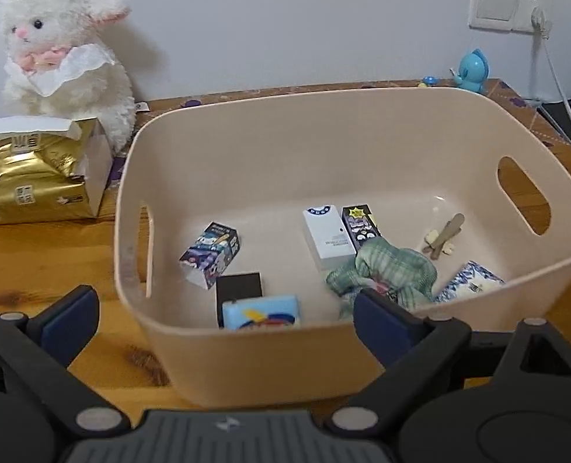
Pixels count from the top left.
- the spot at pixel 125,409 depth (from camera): 10.6 inches
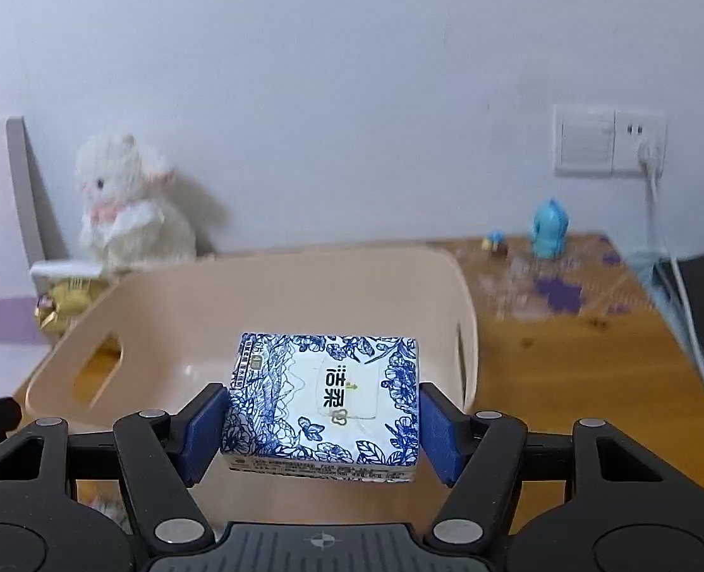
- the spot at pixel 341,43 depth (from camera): 20.8 inches
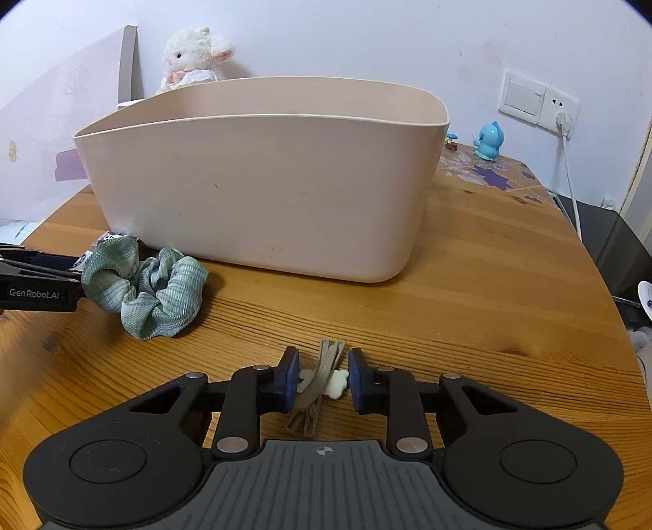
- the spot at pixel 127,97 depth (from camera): 19.9 inches
